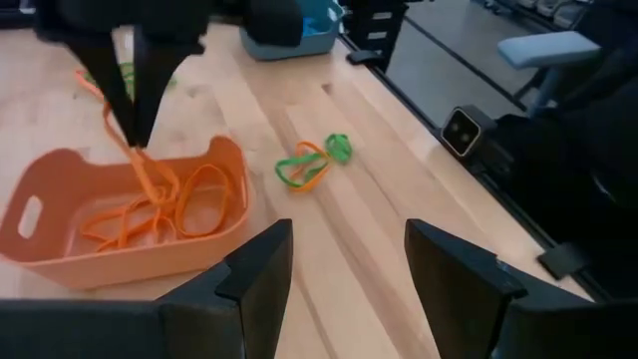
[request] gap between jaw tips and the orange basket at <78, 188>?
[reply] Roughly 25.9 centimetres.
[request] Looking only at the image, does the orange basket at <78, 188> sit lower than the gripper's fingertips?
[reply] No.
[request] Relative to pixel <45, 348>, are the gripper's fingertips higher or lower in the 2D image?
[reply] Higher.
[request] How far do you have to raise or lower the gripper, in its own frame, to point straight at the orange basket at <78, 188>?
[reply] Down 3.9 centimetres.
